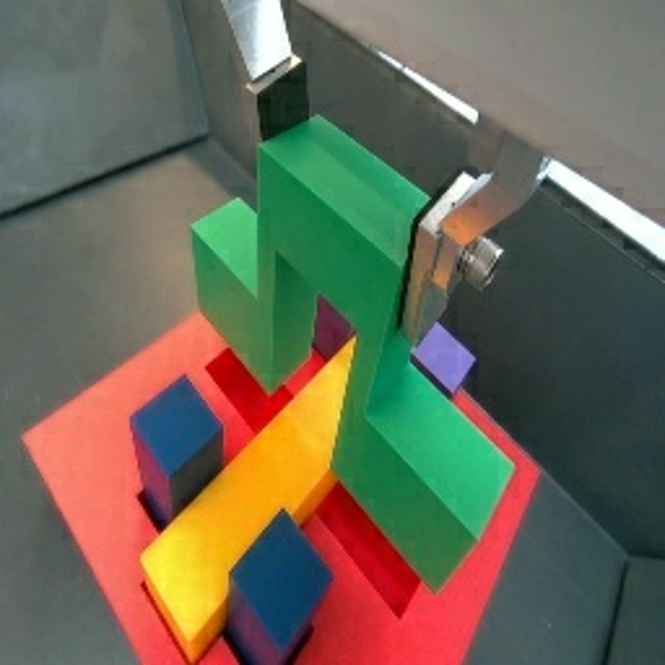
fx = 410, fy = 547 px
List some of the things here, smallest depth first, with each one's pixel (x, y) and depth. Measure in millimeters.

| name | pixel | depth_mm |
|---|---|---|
| blue block | [276, 588] | 157 |
| blue block | [177, 440] | 181 |
| yellow block | [287, 466] | 214 |
| red board | [84, 450] | 225 |
| purple block | [442, 357] | 240 |
| purple block | [333, 331] | 277 |

